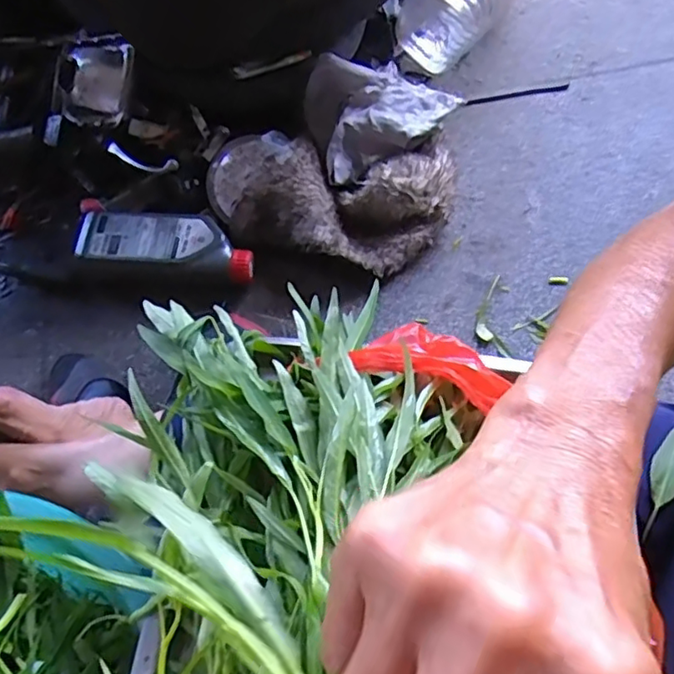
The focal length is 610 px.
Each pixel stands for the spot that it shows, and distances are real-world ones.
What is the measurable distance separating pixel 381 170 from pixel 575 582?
2.335 feet

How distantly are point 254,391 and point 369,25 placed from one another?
772mm

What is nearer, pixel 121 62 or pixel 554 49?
pixel 121 62

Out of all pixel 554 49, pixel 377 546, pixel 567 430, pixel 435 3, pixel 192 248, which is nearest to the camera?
pixel 377 546

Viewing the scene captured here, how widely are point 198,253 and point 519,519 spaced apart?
68.2 cm

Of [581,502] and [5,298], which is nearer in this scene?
[581,502]

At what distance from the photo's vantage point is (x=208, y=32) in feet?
2.496

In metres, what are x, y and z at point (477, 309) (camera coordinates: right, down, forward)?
(0.185, -0.036, 0.801)

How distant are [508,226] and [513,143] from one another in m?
0.149

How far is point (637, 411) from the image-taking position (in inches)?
8.21

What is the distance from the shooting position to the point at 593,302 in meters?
0.253

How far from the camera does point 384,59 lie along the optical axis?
95.4 cm

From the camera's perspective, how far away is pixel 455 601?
0.426ft

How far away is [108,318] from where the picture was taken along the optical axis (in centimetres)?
81.9

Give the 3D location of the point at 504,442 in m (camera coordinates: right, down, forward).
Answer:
(0.052, 0.033, 0.190)

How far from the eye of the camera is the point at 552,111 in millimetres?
948

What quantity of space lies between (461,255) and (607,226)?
21.4 cm

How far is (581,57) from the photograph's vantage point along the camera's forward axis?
0.984m

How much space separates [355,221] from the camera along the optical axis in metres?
0.817

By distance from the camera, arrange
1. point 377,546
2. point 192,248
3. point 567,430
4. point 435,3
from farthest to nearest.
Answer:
point 435,3
point 192,248
point 567,430
point 377,546

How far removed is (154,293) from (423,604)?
2.423 ft

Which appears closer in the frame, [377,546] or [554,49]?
[377,546]

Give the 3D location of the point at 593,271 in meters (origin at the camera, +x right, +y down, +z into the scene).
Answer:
(0.116, -0.030, 0.276)
